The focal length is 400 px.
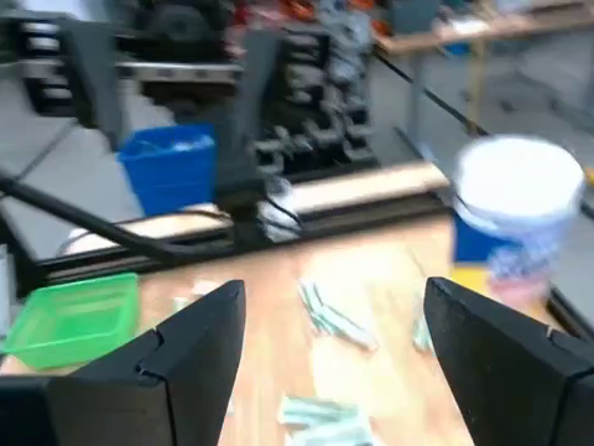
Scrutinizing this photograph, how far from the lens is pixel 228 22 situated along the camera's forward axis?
9.61 inches

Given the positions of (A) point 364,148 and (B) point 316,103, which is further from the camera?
(A) point 364,148

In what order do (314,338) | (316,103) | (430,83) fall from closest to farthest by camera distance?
1. (316,103)
2. (314,338)
3. (430,83)

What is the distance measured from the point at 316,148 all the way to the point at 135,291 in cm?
182.0

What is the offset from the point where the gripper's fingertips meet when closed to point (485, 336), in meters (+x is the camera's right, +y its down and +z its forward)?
(0.026, 0.003, -0.032)

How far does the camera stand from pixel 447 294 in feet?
0.30

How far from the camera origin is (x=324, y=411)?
16.72 inches

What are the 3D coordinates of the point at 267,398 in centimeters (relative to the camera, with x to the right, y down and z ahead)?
(-3.3, 19.7, 45.1)

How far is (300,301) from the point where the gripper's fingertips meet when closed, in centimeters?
46.3

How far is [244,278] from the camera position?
2.032 feet

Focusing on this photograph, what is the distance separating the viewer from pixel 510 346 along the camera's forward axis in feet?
0.23

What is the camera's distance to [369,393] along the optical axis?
0.44 metres

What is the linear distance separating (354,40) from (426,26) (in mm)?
363

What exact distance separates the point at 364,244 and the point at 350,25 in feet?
5.35

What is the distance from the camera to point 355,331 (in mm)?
504

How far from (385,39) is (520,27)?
0.63m

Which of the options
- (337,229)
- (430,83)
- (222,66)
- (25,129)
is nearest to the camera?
(222,66)

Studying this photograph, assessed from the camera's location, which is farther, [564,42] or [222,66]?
[564,42]

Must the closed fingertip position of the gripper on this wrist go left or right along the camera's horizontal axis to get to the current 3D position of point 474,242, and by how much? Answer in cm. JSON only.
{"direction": "right", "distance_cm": 16.8}

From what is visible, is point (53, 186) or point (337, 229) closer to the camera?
point (337, 229)

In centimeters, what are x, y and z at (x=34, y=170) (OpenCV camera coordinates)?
(-205.2, -41.0, 311.5)

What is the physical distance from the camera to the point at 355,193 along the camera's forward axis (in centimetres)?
74.7

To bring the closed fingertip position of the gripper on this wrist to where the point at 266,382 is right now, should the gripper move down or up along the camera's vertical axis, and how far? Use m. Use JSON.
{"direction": "down", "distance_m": 0.166}

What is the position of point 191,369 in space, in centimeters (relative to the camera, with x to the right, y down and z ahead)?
(-1.8, 2.5, 6.7)

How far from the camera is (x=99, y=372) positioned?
0.06 meters

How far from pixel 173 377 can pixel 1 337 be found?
66.2cm

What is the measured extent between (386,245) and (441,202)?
134mm
